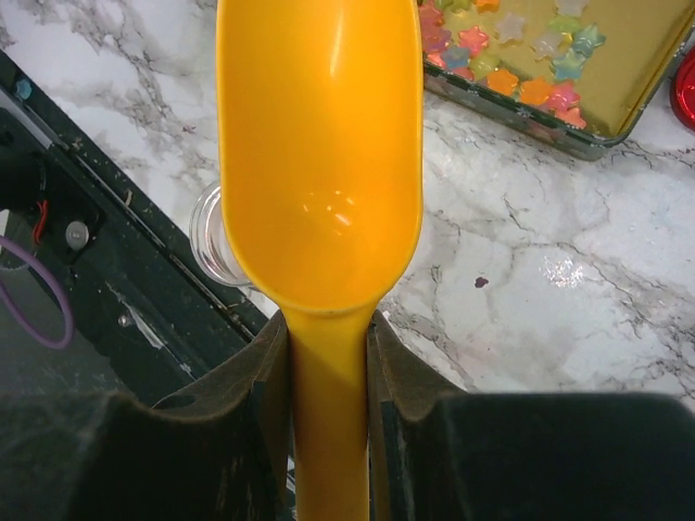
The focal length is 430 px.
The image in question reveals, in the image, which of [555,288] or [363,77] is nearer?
[363,77]

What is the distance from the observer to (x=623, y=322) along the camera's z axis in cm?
28.5

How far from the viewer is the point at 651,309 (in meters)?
0.280

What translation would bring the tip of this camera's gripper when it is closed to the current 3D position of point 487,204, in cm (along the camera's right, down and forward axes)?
(10.5, -6.3, 16.2)

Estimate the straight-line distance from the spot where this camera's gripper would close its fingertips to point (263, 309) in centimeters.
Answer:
23.0

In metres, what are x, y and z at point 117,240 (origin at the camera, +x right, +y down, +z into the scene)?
(-0.231, -0.023, 0.418)

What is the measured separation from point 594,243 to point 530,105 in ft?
0.342

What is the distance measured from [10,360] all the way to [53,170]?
0.214 m

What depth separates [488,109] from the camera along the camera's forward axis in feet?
0.977

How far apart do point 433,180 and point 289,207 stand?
0.207 m

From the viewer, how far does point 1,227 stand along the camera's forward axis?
1.527 ft

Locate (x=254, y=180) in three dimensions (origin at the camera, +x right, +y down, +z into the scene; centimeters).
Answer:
(-3.0, -2.6, 13.3)

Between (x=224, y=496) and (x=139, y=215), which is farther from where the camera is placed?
(x=139, y=215)

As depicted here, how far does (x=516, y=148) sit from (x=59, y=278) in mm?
453

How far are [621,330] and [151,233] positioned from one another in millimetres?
412

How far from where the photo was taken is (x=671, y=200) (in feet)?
0.905

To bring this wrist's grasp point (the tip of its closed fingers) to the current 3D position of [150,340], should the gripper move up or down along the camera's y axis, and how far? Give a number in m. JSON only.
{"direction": "down", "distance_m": 0.053}

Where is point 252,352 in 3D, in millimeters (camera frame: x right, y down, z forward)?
(-24, 22, 105)

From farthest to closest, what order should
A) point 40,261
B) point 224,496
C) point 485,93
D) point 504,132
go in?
point 40,261 → point 504,132 → point 485,93 → point 224,496

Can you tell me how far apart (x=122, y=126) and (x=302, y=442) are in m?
0.404

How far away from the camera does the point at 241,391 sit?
81 millimetres

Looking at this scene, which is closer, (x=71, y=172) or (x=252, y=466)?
(x=252, y=466)

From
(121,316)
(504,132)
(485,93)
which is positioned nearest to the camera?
(485,93)

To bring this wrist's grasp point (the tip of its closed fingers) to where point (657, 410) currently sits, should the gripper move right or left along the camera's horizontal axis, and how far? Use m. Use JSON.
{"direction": "right", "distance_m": 0.030}

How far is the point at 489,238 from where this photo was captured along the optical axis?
0.311 metres

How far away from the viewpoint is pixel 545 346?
0.300 metres

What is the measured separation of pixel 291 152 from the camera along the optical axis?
137 mm
